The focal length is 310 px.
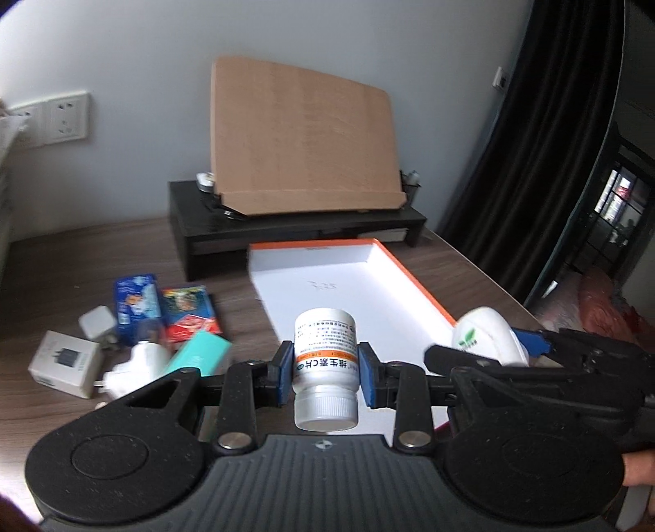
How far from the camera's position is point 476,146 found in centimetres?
93.1

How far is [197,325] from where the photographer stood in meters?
0.322

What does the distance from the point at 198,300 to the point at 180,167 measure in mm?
292

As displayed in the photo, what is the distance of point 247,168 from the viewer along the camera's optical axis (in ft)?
1.394

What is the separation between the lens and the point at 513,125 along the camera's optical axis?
0.771 meters

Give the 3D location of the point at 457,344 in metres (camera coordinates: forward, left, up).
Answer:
(0.189, -0.089, -0.044)

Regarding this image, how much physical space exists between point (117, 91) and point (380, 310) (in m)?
0.562

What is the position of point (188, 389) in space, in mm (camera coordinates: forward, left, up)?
(81, 41, -33)

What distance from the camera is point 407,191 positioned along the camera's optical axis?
75.1 cm

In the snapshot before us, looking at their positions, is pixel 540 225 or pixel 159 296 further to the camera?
pixel 540 225

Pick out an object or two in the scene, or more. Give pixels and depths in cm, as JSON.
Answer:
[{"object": "blue pack", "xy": [137, 305], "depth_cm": 30.0}, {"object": "teal box", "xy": [199, 358], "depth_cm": 19.8}, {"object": "white pill bottle", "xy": [326, 360], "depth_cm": 13.0}, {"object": "orange-rimmed white box", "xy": [414, 282], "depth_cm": 46.7}, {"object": "wooden desk", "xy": [82, 262], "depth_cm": 36.2}, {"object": "red pack", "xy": [190, 317], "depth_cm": 32.9}]

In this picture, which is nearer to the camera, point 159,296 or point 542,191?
point 159,296

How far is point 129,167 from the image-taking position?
433 mm

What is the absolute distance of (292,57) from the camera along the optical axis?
0.466 metres

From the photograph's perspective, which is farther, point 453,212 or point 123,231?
point 453,212

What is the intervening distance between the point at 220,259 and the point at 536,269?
93.0cm

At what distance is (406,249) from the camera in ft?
2.126

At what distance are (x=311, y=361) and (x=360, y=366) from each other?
0.85 inches
